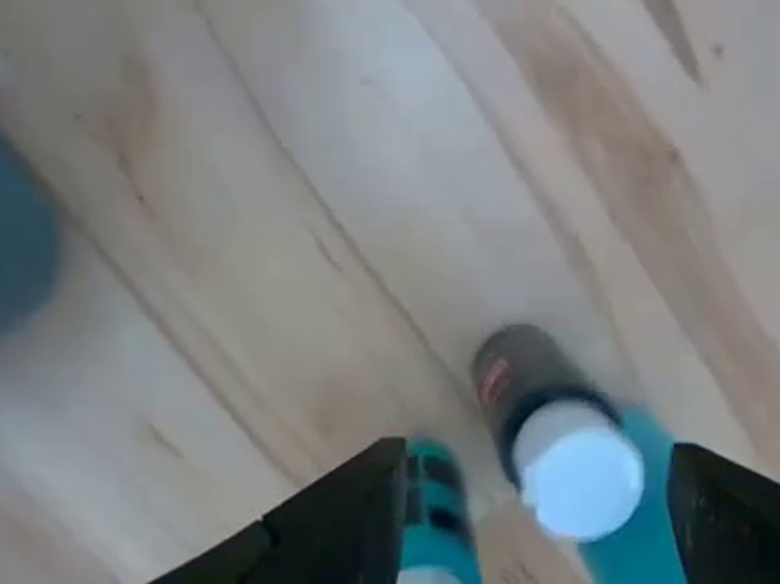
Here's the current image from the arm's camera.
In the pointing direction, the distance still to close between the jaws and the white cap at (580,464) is 0.032 metres.
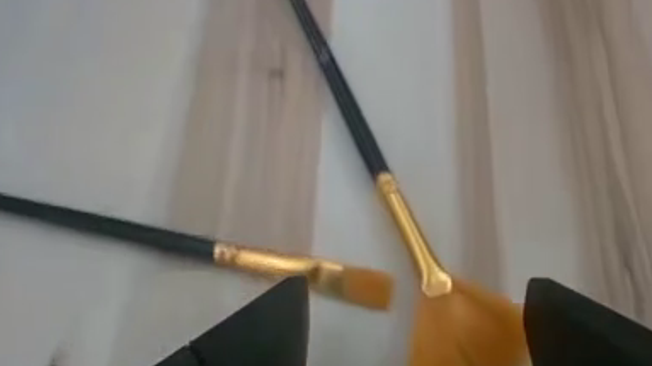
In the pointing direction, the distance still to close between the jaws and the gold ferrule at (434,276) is 0.013 metres.
